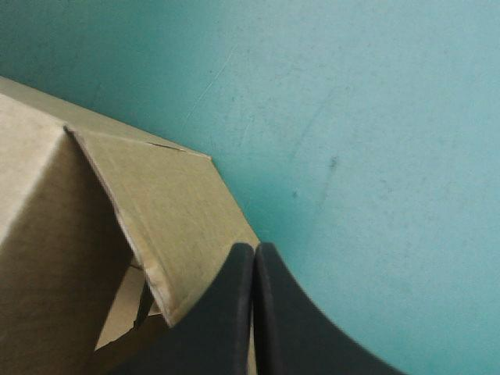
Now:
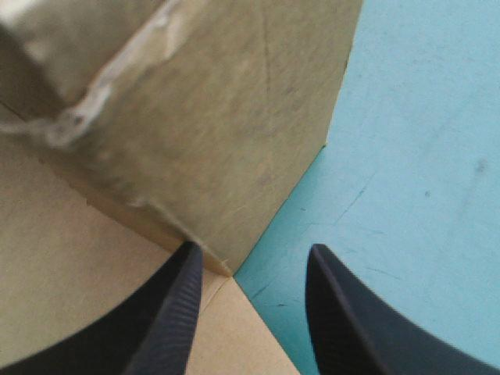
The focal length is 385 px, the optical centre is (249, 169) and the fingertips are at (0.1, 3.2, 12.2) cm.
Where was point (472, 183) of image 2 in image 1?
[328, 178]
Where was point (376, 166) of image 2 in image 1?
[256, 180]
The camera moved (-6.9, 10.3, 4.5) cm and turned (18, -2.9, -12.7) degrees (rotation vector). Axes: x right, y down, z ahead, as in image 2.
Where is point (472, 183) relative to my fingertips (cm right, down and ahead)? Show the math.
Same point in image 1: (328, 178)
Lens distortion: small
With the camera's turn undone = (328, 178) rotated by (-18, 2.9, 12.7) degrees = (336, 325)
Shift in y = 325 − 183 = 142 px
Pixels from centre = 325 − 169 = 156 px
Depth = (focal length × move down − pixels from centre × move ahead) / shift = (385 × 10.3 − 156 × 4.5) / 142 = (3965.5 − 702) / 142 = 3263.5 / 142 = 23.0 cm
Right of the camera = (x − centre x) × depth / focal length = (472 − 249) × 23.0 / 385 = 13.3 cm
Down from the camera = (y − centre y) × depth / focal length = (183 − 169) × 23.0 / 385 = 0.8 cm
Offset = (right, down, depth) − fingertips = (13.3, 0.8, 23.0) − (0.1, 3.2, 12.2) = (13.2, -2.4, 10.8) cm
Between the fingers? no
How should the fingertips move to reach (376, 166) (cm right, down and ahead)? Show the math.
Same point in image 1: (256, 180)
Lens distortion: small
With the camera's turn undone = (256, 180) rotated by (-18, 2.9, 12.7) degrees = (260, 309)
Shift in y = 309 − 166 = 143 px
Pixels from centre = 309 − 169 = 140 px
Depth = (focal length × move down − pixels from centre × move ahead) / shift = (385 × 10.3 − 140 × 4.5) / 143 = (3965.5 − 630) / 143 = 3335.5 / 143 = 23.3 cm
Right of the camera = (x − centre x) × depth / focal length = (376 − 249) × 23.3 / 385 = 7.7 cm
Down from the camera = (y − centre y) × depth / focal length = (166 − 169) × 23.3 / 385 = -0.2 cm
Offset = (right, down, depth) − fingertips = (7.7, -0.2, 23.3) − (0.1, 3.2, 12.2) = (7.6, -3.4, 11.1) cm
Between the fingers? no
